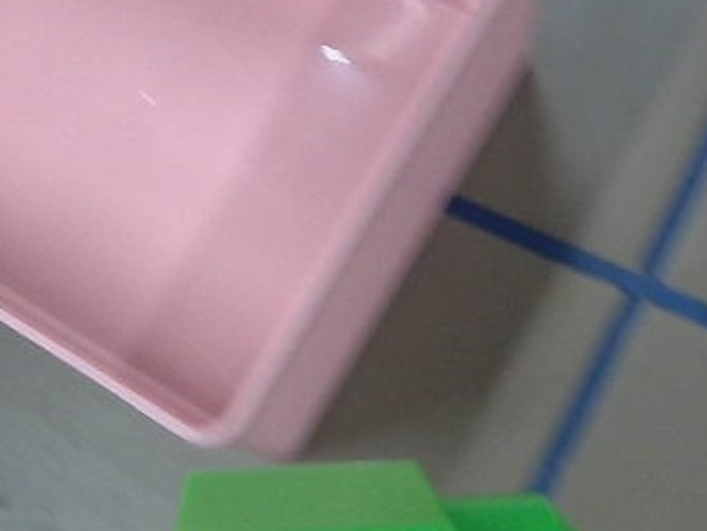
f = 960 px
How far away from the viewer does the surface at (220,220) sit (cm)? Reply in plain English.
The estimated depth of the surface at (220,220) from the camera is 44.1 centimetres.

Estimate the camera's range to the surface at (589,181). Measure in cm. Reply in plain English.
Looking through the camera, the surface at (589,181) is about 42.0 centimetres away.

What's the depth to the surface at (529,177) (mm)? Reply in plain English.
In this image, the depth of the surface at (529,177) is roughly 425 millimetres.

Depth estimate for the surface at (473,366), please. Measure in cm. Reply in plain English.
Relative to the camera, the surface at (473,366) sits at a depth of 40.1 centimetres.

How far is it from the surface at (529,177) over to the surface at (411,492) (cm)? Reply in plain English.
A string stretched from the surface at (529,177) to the surface at (411,492) would measure 30.0 centimetres.

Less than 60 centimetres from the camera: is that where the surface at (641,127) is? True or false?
true

